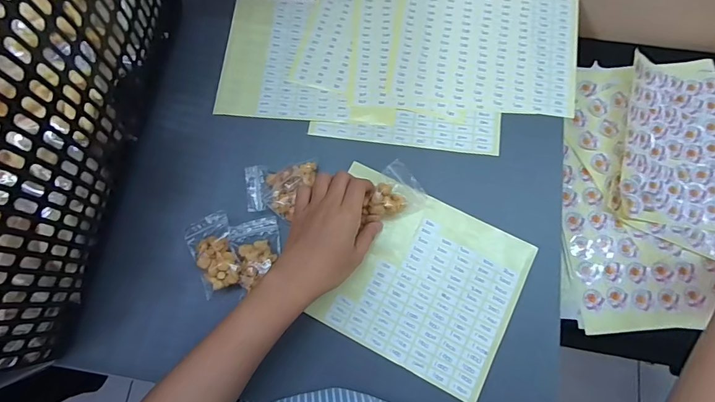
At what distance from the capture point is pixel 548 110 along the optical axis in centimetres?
43.0

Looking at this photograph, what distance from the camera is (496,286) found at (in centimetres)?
38.4

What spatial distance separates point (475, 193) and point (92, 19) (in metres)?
0.380

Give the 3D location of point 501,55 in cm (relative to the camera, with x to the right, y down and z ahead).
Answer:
(16.7, -16.9, 45.3)

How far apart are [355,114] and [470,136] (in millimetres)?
129

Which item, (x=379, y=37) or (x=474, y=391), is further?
(x=379, y=37)

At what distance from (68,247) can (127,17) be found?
214 millimetres

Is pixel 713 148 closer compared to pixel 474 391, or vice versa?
pixel 474 391

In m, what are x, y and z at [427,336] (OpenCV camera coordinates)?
(0.068, 0.131, 0.375)

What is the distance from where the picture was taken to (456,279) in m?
0.389

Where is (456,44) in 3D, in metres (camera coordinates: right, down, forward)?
(0.116, -0.184, 0.458)

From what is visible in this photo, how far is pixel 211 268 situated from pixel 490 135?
323 millimetres

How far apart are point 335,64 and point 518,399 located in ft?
1.308

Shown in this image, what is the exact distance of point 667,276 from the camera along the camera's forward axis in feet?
1.468

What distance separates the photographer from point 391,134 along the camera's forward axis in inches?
17.04

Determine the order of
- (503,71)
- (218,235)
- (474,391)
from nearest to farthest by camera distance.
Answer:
(474,391), (218,235), (503,71)

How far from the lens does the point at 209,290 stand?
0.386 m

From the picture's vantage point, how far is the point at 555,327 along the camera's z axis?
373 millimetres

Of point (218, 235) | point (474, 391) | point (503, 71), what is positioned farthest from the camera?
point (503, 71)

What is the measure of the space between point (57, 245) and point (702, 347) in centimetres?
56.3

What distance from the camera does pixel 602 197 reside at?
47.0 cm

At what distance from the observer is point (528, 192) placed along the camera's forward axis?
1.342 feet
